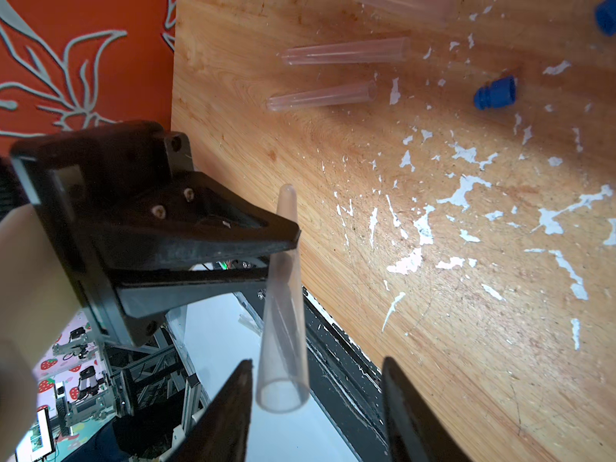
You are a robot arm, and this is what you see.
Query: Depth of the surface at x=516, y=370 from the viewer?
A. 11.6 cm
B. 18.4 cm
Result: B
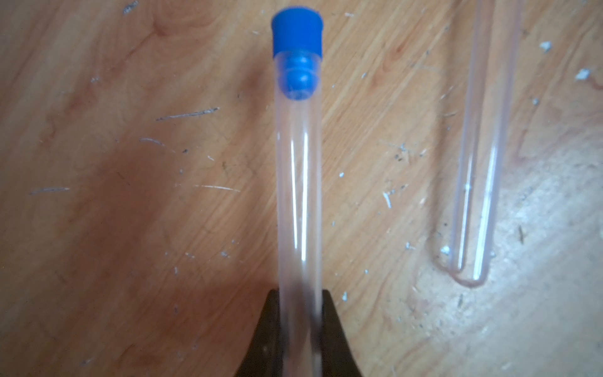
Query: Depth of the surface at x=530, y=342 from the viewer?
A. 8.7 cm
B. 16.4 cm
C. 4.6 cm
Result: A
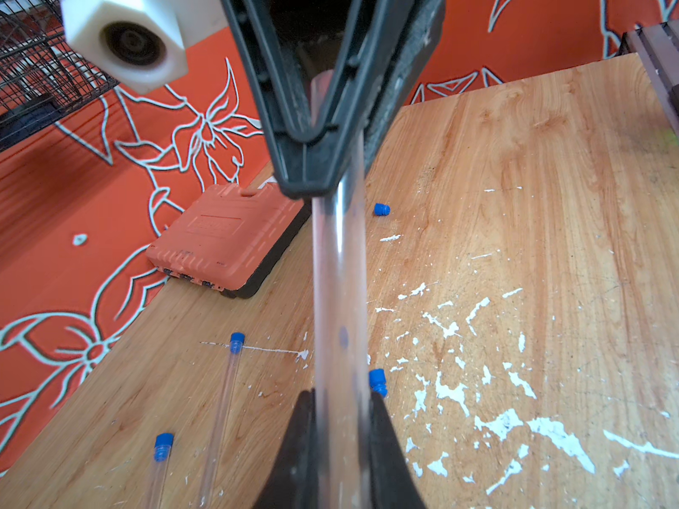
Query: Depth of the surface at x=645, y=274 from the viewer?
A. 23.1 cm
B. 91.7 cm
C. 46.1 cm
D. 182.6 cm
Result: A
